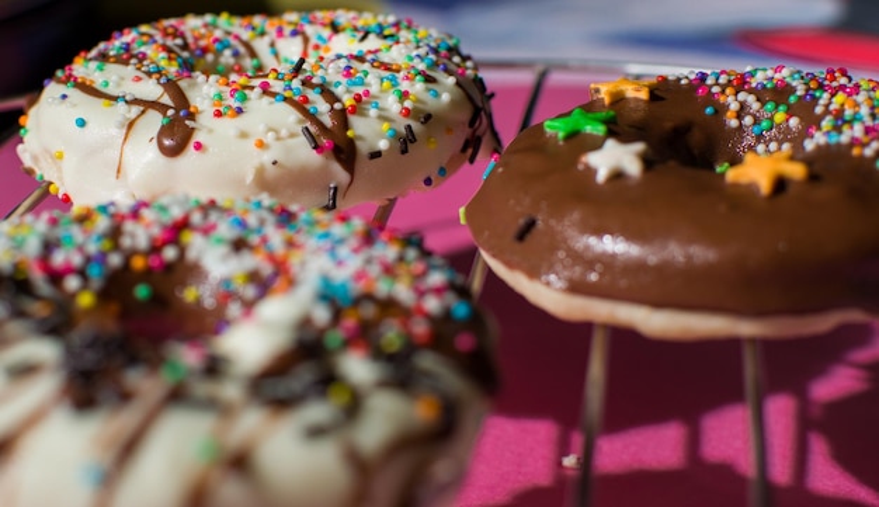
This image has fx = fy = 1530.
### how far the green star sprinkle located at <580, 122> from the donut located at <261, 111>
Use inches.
About 2.1 inches.

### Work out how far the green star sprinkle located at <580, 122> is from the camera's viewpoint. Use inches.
9.8 inches from the camera.

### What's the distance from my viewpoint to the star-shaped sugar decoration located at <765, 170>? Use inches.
Roughly 8.9 inches from the viewpoint.

